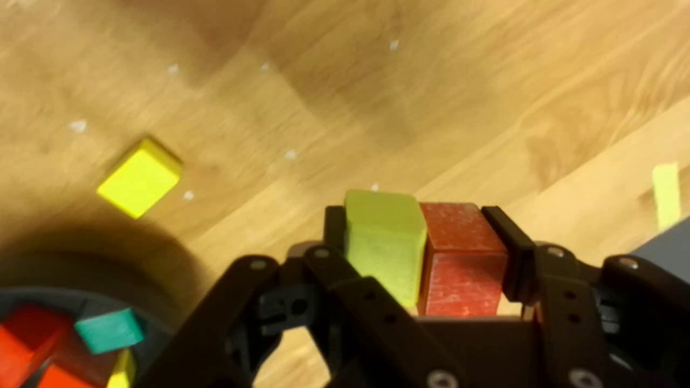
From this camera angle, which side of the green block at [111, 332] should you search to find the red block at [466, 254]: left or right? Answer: Right.
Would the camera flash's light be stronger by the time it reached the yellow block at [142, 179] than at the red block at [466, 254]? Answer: No.
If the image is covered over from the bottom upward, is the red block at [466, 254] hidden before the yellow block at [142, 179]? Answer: Yes.
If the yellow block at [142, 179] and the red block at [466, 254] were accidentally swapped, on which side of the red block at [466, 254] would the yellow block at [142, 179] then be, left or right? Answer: Right.
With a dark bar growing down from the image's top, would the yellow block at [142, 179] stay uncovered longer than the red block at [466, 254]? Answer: No.
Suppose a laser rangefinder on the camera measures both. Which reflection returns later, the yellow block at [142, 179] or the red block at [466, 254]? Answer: The yellow block.
